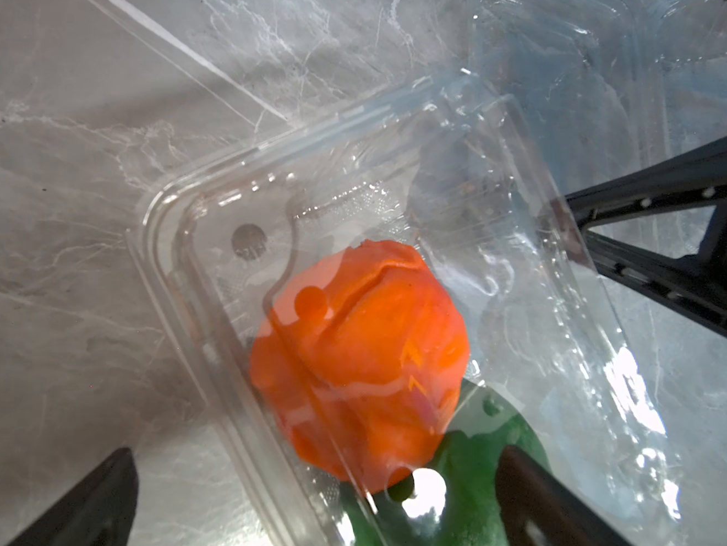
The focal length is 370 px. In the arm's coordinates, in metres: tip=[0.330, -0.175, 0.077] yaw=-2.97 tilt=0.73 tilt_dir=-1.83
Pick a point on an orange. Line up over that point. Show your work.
Orange: pixel (360, 360)
Spot straight below the gripper: (270, 416)
Offset right in the picture ≈ 0.013 m
Offset up in the picture ≈ 0.024 m
Picture right, in the arm's axes = (cos(yaw), sin(yaw)) = (cos(-2.97), sin(-2.97)) = (-0.985, -0.171)
Picture up, in the arm's axes = (-sin(yaw), cos(yaw)) = (0.171, -0.985)
Move = offset right × picture right + offset up × picture up = 0.013 × (-0.985, -0.171) + 0.024 × (0.171, -0.985) = (-0.009, -0.026) m
Target = tip + move = (0.330, -0.175) + (-0.009, -0.026) = (0.321, -0.201) m
Length of the move = √((-0.009)² + (-0.026)²) = 0.028 m
Lined up to begin with (within 0.02 m)? 0.028 ≥ 0.02, so no
